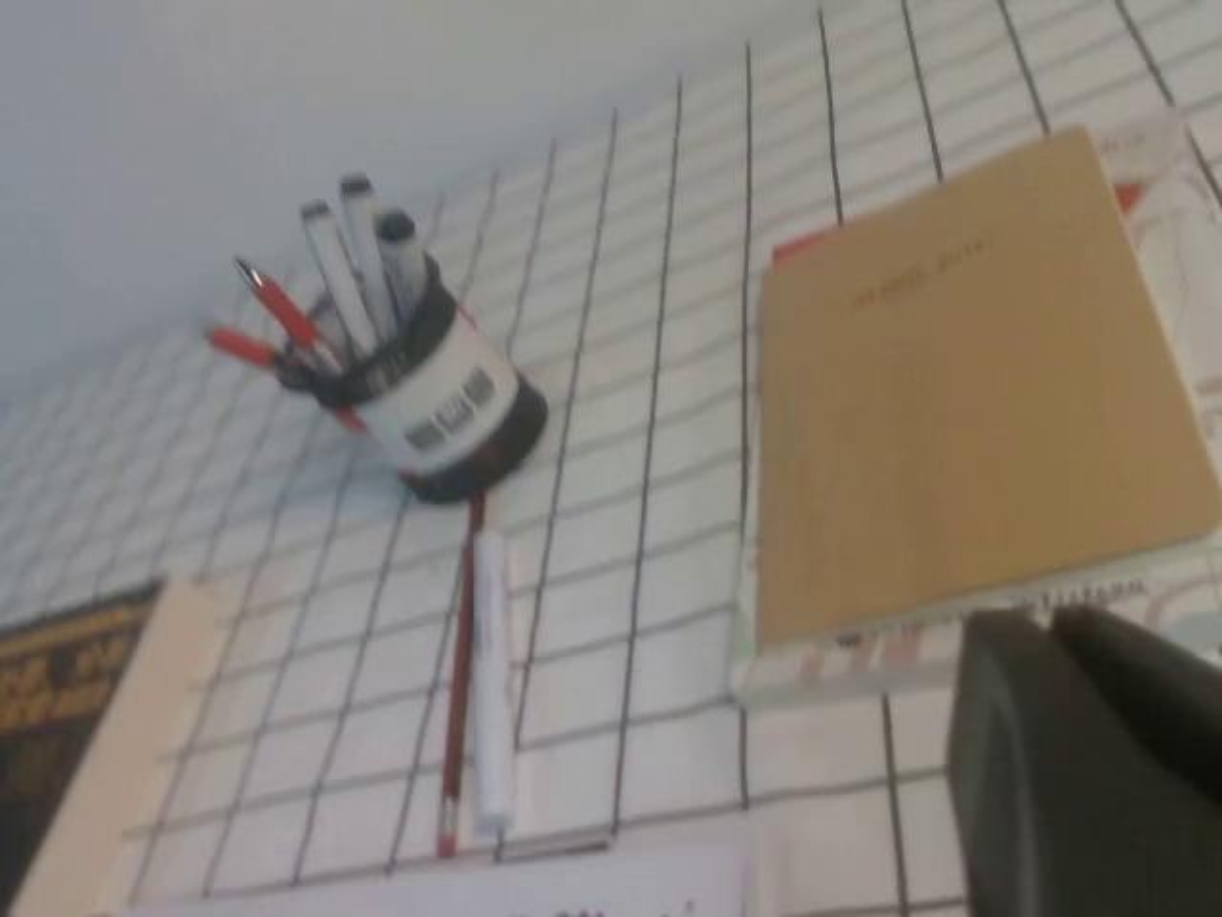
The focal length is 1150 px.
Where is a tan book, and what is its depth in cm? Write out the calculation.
Location: (974, 383)
Opposite edges: (761, 429), (1160, 327)
Size in the image = √((1160 - 761)² + (429 - 327)²) = 412 px
Physical size ≈ 14.1 cm
Depth = focal length · physical size / size in the image = 1150 · 14.1 / 412 = 39.4 cm
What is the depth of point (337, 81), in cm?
77.1
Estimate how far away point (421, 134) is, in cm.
79.9
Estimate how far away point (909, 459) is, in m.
0.392
